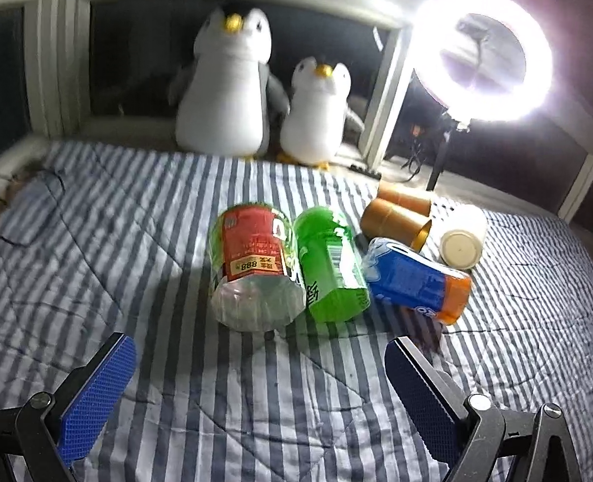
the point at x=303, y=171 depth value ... 0.534 metres
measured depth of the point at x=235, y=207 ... 0.290 metres
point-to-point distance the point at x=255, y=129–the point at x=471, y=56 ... 0.486 metres
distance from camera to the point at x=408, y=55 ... 0.507 metres
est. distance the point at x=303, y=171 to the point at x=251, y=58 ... 0.222 metres
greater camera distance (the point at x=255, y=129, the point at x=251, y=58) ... The point at x=255, y=129
